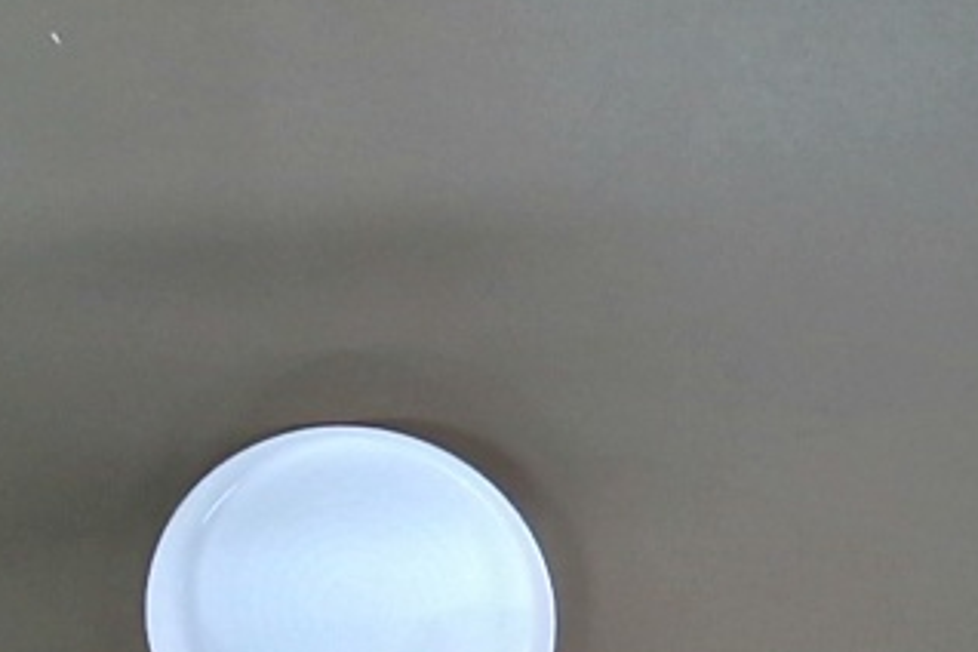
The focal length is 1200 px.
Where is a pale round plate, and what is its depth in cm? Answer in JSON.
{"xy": [345, 570], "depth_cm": 54.5}
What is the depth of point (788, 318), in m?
0.524
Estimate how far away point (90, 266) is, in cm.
51.6
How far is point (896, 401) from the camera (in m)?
0.533
